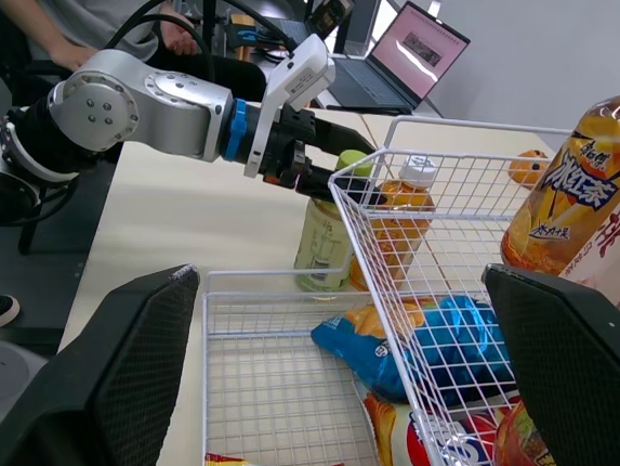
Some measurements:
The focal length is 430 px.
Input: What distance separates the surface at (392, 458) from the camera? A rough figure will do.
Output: approximately 0.29 meters
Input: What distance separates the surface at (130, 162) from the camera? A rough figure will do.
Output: approximately 0.57 meters
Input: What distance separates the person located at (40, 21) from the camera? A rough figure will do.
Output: approximately 0.96 meters
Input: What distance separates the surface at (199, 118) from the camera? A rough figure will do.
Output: approximately 0.33 meters
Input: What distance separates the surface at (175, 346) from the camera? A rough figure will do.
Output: approximately 0.09 meters
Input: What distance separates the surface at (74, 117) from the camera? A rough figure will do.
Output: approximately 0.33 meters
